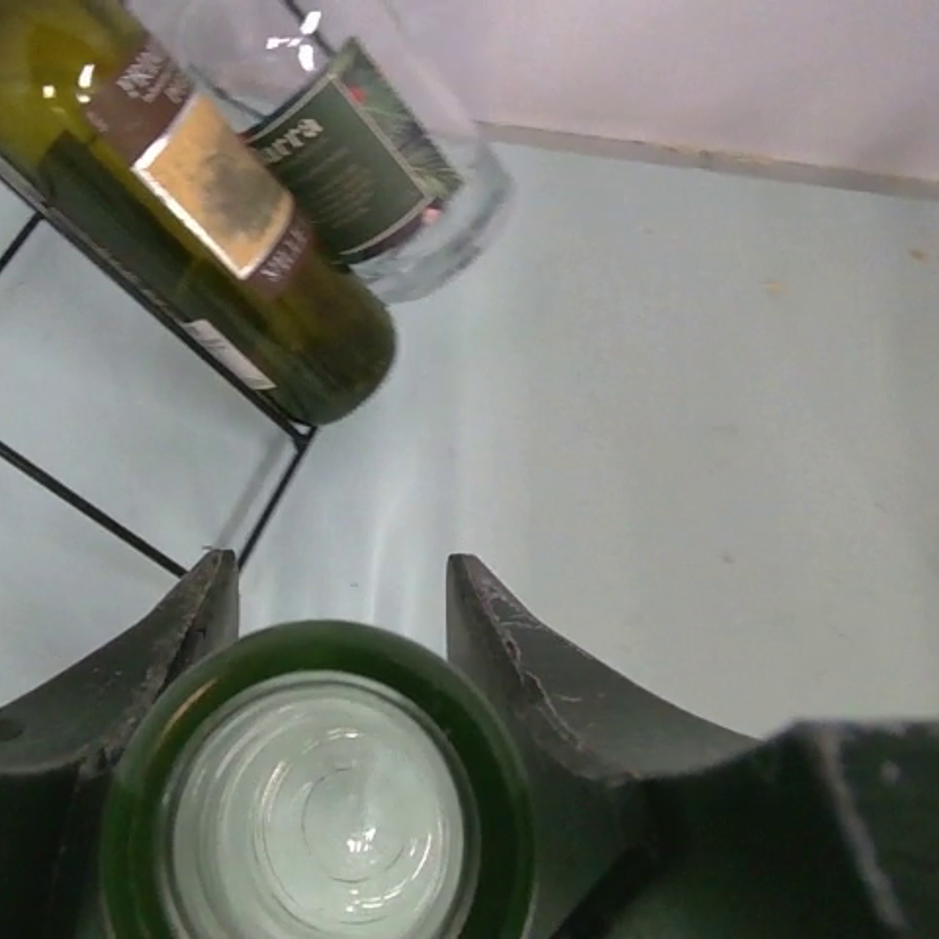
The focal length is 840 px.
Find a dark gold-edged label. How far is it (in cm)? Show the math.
Position in the image: (159, 122)
Endpoints: (117, 77), (295, 267)
Span in pixels = √((295 - 117)² + (267 - 77)²) = 260 px
Physical span ≈ 9.4 cm
Distance = focal length × physical span / span in pixels = 840 × 9.4 / 260 = 30.4 cm
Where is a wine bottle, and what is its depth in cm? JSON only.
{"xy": [319, 812], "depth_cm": 8.2}
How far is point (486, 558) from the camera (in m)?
0.405
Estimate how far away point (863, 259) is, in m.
0.488
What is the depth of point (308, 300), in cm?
35.3
